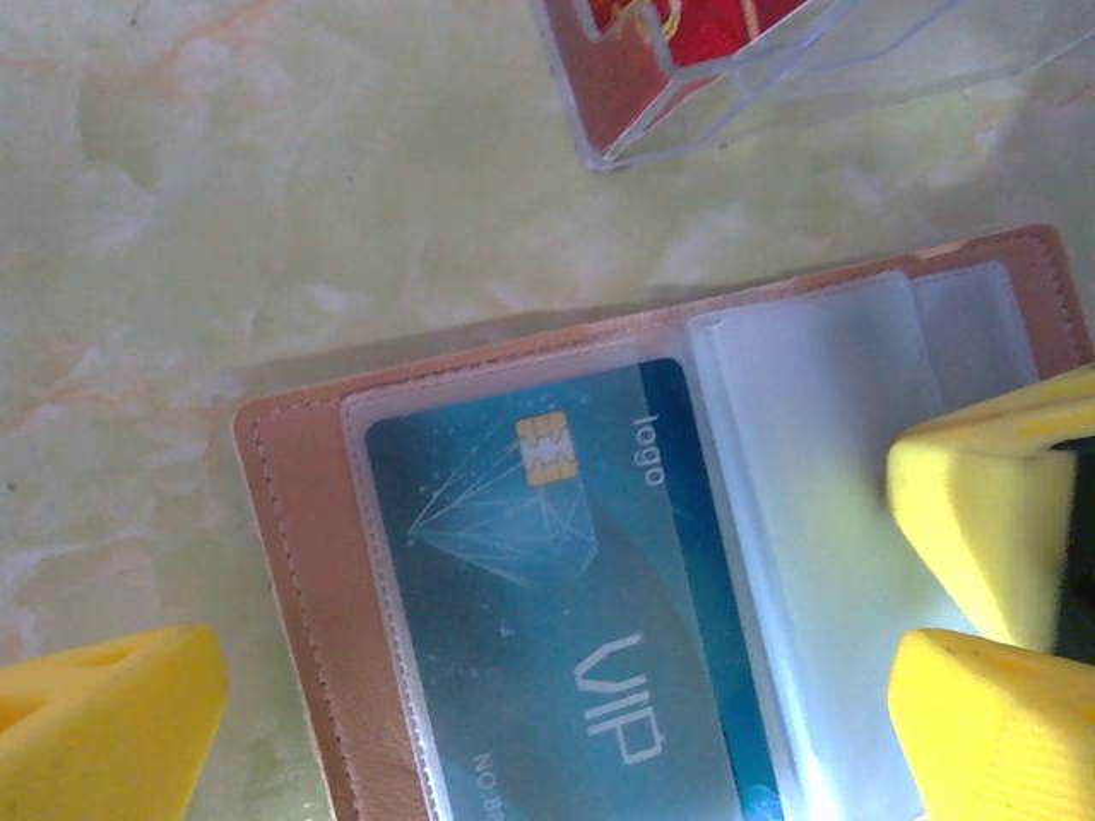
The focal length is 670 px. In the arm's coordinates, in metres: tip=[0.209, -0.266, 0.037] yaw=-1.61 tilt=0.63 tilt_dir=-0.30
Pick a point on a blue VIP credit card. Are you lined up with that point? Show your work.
Blue VIP credit card: at (560, 577)
Spot straight below the gripper: (538, 600)
Gap right in the picture ~ 0.003 m
Gap up in the picture ~ 0.003 m
Picture right, in the arm's axes = (cos(yaw), sin(yaw)) = (cos(-1.61), sin(-1.61)) = (-0.039, -0.999)
Picture up, in the arm's axes = (-sin(yaw), cos(yaw)) = (0.999, -0.039)
Move = gap right * picture right + gap up * picture up = 0.003 * (-0.039, -0.999) + 0.003 * (0.999, -0.039) = (0.003, -0.003) m
New position = tip + move = (0.209, -0.266) + (0.003, -0.003) = (0.212, -0.269) m
Distance to move = sqrt(0.003**2 + (-0.003)**2) = 0.004 m
Lined up (within 0.02 m)? 0.004 < 0.02, so yes
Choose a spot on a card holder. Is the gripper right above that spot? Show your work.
Card holder: at (298, 437)
Spot straight below the gripper: (538, 600)
Gap right in the picture ~ -0.040 m
Gap up in the picture ~ 0.025 m
Picture right, in the arm's axes = (cos(yaw), sin(yaw)) = (cos(-1.61), sin(-1.61)) = (-0.039, -0.999)
Picture up, in the arm's axes = (-sin(yaw), cos(yaw)) = (0.999, -0.039)
Move = gap right * picture right + gap up * picture up = -0.040 * (-0.039, -0.999) + 0.025 * (0.999, -0.039) = (0.027, 0.039) m
New position = tip + move = (0.209, -0.266) + (0.027, 0.039) = (0.236, -0.227) m
Distance to move = sqrt(0.027**2 + 0.039**2) = 0.047 m
Lined up (within 0.02 m)? 0.047 >= 0.02, so no
